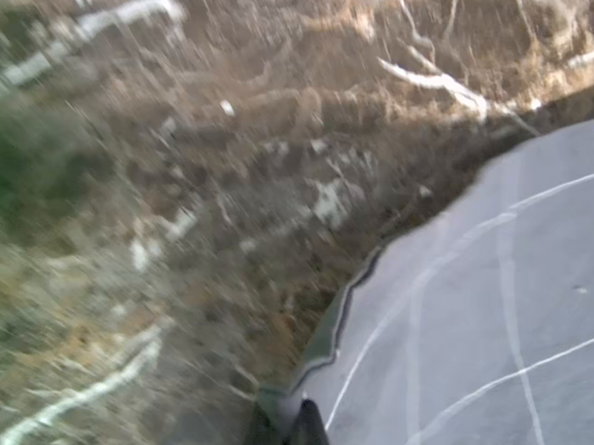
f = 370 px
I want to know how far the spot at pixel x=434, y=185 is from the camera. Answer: 24.0 centimeters
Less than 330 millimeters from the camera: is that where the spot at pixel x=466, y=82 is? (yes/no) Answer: Yes
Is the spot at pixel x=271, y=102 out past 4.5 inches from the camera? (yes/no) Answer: Yes
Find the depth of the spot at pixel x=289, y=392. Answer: 9.6 centimeters
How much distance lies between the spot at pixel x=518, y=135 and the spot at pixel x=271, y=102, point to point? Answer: 16.7 centimeters
